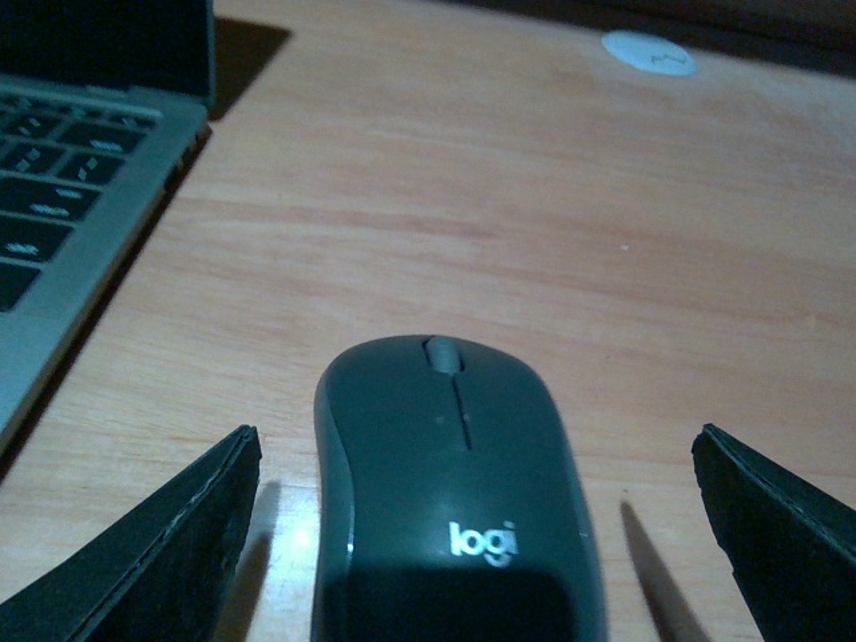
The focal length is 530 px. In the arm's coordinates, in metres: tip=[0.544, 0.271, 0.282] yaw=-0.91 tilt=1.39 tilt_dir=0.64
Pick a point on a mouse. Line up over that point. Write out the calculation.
Mouse: at (455, 496)
Spot straight below the gripper: (468, 452)
Gap right in the image ~ -0.003 m
Gap up in the image ~ -0.010 m
Image right, in the arm's axes = (cos(yaw), sin(yaw)) = (cos(-0.91), sin(-0.91)) = (0.614, -0.790)
Image up, in the arm's axes = (-sin(yaw), cos(yaw)) = (0.790, 0.614)
Move = gap right * image right + gap up * image up = -0.003 * (0.614, -0.790) + (-0.010) * (0.790, 0.614) = (-0.010, -0.004) m
New position = tip + move = (0.544, 0.271) + (-0.010, -0.004) = (0.534, 0.267) m
Distance to move = sqrt((-0.010)**2 + (-0.004)**2) = 0.011 m
Lined up before moving (within 0.02 m)? 0.011 < 0.02, so yes
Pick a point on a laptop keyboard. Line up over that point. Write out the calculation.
Laptop keyboard: at (60, 216)
Spot straight below the gripper: (468, 452)
Gap right in the image ~ -0.122 m
Gap up in the image ~ 0.083 m
Image right, in the arm's axes = (cos(yaw), sin(yaw)) = (cos(-0.91), sin(-0.91)) = (0.614, -0.790)
Image up, in the arm's axes = (-sin(yaw), cos(yaw)) = (0.790, 0.614)
Move = gap right * image right + gap up * image up = -0.122 * (0.614, -0.790) + 0.083 * (0.790, 0.614) = (-0.009, 0.147) m
New position = tip + move = (0.544, 0.271) + (-0.009, 0.147) = (0.535, 0.418) m
Distance to move = sqrt((-0.009)**2 + 0.147**2) = 0.147 m
Lined up before moving (within 0.02 m)? 0.147 >= 0.02, so no
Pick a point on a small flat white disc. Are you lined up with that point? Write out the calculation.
Small flat white disc: at (649, 51)
Spot straight below the gripper: (468, 452)
Gap right in the image ~ 0.146 m
Gap up in the image ~ 0.351 m
Image right, in the arm's axes = (cos(yaw), sin(yaw)) = (cos(-0.91), sin(-0.91)) = (0.614, -0.790)
Image up, in the arm's axes = (-sin(yaw), cos(yaw)) = (0.790, 0.614)
Move = gap right * image right + gap up * image up = 0.146 * (0.614, -0.790) + 0.351 * (0.790, 0.614) = (0.367, 0.100) m
New position = tip + move = (0.544, 0.271) + (0.367, 0.100) = (0.911, 0.371) m
Distance to move = sqrt(0.367**2 + 0.100**2) = 0.380 m
Lined up (within 0.02 m)? 0.380 >= 0.02, so no
